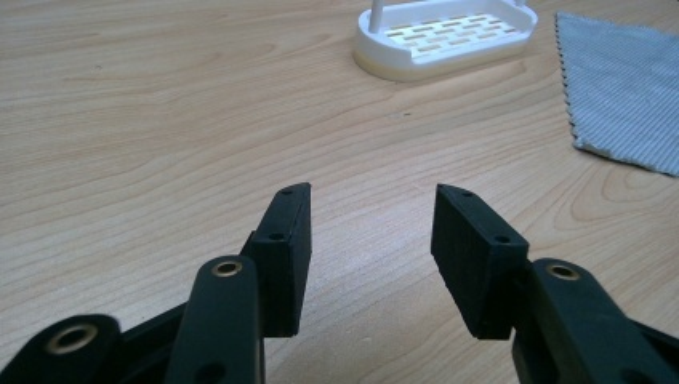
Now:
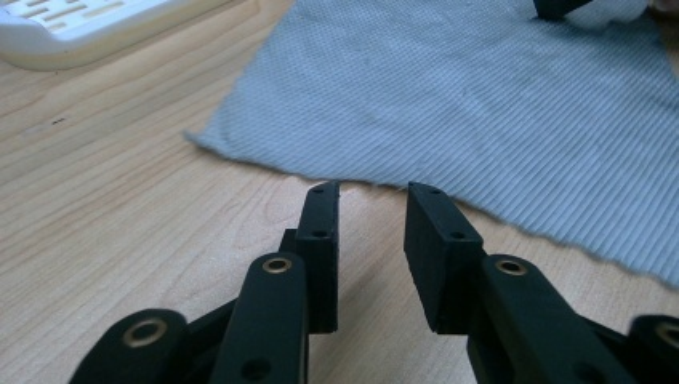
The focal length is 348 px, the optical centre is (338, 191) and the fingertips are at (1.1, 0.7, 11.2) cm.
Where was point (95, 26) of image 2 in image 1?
[431, 58]
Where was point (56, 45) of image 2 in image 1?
[409, 65]
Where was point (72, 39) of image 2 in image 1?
[420, 63]
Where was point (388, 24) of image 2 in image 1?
[641, 76]
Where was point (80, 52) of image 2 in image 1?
[417, 72]
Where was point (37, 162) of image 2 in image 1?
[401, 137]
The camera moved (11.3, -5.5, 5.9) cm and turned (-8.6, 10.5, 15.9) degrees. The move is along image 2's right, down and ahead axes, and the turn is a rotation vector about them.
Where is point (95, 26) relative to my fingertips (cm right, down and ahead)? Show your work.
Match in image 1: (431, 58)
Lens distortion: small
Without the rotation = (431, 58) rotated by (8.6, -10.5, -15.9) degrees = (321, -15)
Shift in x = 321 − 95 = 226 px
Pixels from centre = 321 − 338 = -17 px
Depth = (focal length × move right − pixels from centre × move ahead) ÷ shift = (348 × 11.3 − (-17) × 5.9) ÷ 226 = (3932.4 − (-100.3)) ÷ 226 = 4032.7 ÷ 226 = 17.8 cm
Right of the camera ≈ -12.6 cm
Down from the camera ≈ -8.6 cm
Offset = (right, down, depth) − fingertips = (-12.6, -8.6, 17.8) − (1.1, 0.7, 11.2) = (-13.7, -9.3, 6.6) cm
Is that point where the fingertips would close? no
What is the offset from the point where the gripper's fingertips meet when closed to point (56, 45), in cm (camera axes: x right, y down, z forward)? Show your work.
Match in image 1: (409, 65)
Lens distortion: small
Without the rotation = (409, 65) rotated by (8.6, -10.5, -15.9) degrees = (301, -3)
Shift in x = 301 − 56 = 245 px
Pixels from centre = 301 − 338 = -37 px
Depth = (focal length × move right − pixels from centre × move ahead) ÷ shift = (348 × 11.3 − (-37) × 5.9) ÷ 245 = (3932.4 − (-218.3)) ÷ 245 = 4150.7 ÷ 245 = 16.9 cm
Right of the camera ≈ -13.8 cm
Down from the camera ≈ -7.2 cm
Offset = (right, down, depth) − fingertips = (-13.8, -7.2, 16.9) − (1.1, 0.7, 11.2) = (-14.9, -7.9, 5.7) cm
Is that point where the fingertips would close? no
